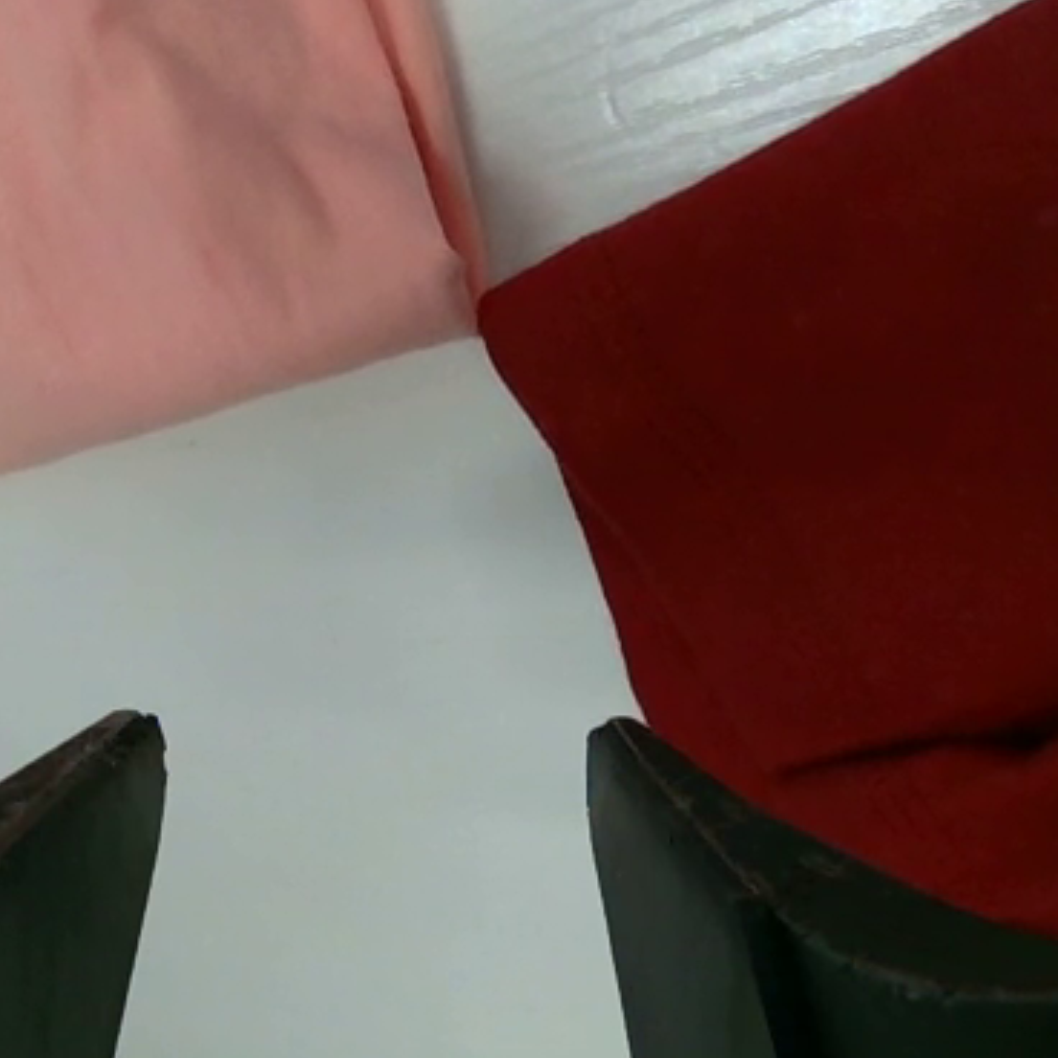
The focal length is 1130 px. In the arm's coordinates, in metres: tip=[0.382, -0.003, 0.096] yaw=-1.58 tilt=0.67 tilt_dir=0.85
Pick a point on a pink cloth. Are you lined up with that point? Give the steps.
Pink cloth: at (35, 179)
Spot straight below the gripper: (584, 539)
Gap right in the image ≈ -0.089 m
Gap up in the image ≈ 0.061 m
Image right, in the arm's axes = (cos(yaw), sin(yaw)) = (cos(-1.58), sin(-1.58)) = (-0.009, -1.000)
Image up, in the arm's axes = (-sin(yaw), cos(yaw)) = (1.000, -0.009)
Move = gap right × image right + gap up × image up = -0.089 × (-0.009, -1.000) + 0.061 × (1.000, -0.009) = (0.062, 0.088) m
Goal = tip + move = (0.382, -0.003) + (0.062, 0.088) = (0.444, 0.085) m
Length of the move = √(0.062² + 0.088²) = 0.108 m
Lined up (within 0.02 m)? 0.108 ≥ 0.02, so no
